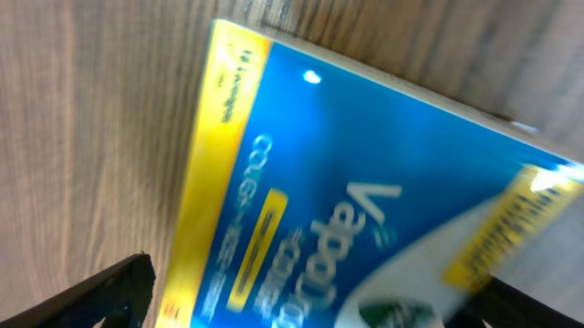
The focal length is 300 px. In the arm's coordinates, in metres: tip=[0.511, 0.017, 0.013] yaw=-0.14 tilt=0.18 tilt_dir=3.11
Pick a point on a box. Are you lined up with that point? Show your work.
Box: pixel (368, 194)
Spot straight below the gripper: (288, 271)
Offset right in the picture ≈ 0.019 m
Offset up in the picture ≈ 0.036 m
Picture right, in the arm's axes = (cos(yaw), sin(yaw)) = (cos(-0.14), sin(-0.14)) = (0.990, -0.140)
Picture up, in the arm's axes = (-sin(yaw), cos(yaw)) = (0.140, 0.990)
Move = offset right × picture right + offset up × picture up = 0.019 × (0.990, -0.140) + 0.036 × (0.140, 0.990) = (0.024, 0.033) m
Target = tip + move = (0.511, 0.017) + (0.024, 0.033) = (0.535, 0.050) m
Distance to move = √(0.024² + 0.033²) = 0.041 m
Lined up (within 0.02 m)? 0.041 ≥ 0.02, so no
